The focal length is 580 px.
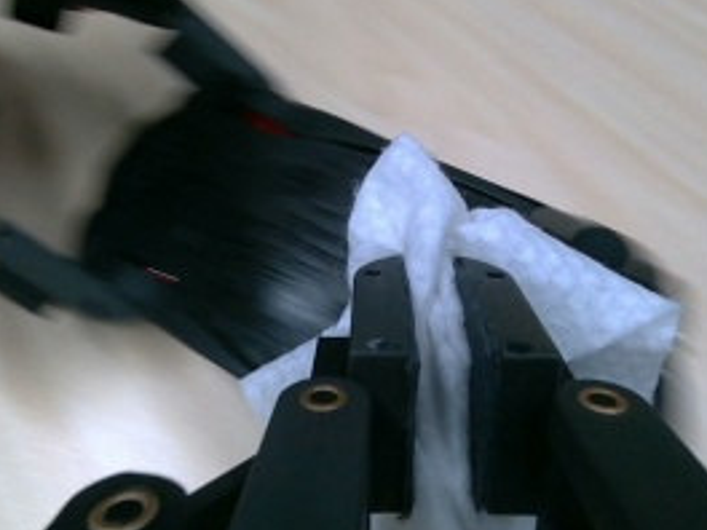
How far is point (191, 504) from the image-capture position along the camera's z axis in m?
0.06

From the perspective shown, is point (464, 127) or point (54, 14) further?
point (464, 127)

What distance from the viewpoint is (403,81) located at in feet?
0.68

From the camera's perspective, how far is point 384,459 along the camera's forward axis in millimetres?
73

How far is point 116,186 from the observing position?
155 millimetres

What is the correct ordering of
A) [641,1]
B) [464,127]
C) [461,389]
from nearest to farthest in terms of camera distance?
[461,389], [464,127], [641,1]

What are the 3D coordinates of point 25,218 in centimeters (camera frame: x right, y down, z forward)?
(-10.2, -1.5, 18.2)

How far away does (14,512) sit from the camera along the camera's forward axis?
137 millimetres

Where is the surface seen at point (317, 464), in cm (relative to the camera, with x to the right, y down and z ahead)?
(-0.3, 1.9, 5.6)

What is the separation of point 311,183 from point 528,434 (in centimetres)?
9.3

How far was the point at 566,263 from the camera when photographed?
3.40 inches

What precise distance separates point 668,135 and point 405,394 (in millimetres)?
165

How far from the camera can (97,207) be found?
15.3 centimetres

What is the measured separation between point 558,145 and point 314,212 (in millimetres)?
93

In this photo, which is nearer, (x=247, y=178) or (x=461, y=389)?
(x=461, y=389)

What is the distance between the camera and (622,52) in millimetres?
212

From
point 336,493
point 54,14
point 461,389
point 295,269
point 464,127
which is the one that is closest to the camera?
point 336,493

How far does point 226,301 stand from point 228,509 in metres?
0.08

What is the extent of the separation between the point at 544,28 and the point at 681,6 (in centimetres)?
5.7

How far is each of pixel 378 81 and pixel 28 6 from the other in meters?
0.11

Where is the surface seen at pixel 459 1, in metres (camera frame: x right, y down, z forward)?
(0.043, -0.106, 0.232)

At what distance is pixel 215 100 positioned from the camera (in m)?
0.16

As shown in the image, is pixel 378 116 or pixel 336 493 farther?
pixel 378 116
